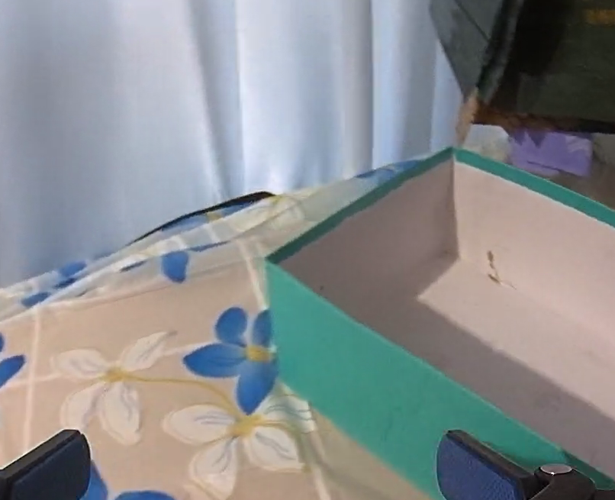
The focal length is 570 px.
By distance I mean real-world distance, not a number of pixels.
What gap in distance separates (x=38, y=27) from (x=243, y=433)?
14.88 inches

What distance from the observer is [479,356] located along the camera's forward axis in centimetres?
40.9

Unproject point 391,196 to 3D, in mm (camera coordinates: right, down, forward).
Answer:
(63, -40, 425)

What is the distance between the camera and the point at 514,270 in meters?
0.457

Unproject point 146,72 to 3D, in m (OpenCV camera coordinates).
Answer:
(-0.149, -0.170, 0.510)

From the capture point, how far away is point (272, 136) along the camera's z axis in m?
0.602

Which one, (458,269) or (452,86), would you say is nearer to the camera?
(458,269)

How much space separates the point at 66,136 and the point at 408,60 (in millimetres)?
370

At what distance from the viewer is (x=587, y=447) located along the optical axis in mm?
337

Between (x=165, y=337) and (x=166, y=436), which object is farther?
(x=165, y=337)

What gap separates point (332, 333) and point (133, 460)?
0.544ft

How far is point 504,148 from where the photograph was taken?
585mm

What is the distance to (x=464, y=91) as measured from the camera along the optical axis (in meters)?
0.439

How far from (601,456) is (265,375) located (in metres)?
0.246

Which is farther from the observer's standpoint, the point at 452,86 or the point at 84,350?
the point at 452,86

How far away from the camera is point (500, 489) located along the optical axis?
10.1cm

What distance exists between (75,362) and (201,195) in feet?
0.807

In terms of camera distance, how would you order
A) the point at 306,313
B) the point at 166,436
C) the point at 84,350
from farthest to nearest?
the point at 84,350, the point at 166,436, the point at 306,313

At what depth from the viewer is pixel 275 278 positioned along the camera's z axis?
33.4cm

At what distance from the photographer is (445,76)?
657 millimetres

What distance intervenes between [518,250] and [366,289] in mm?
130

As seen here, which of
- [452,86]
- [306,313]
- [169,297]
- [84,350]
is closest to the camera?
[306,313]

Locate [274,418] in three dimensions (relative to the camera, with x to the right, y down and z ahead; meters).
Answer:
(-0.022, 0.113, 0.373)
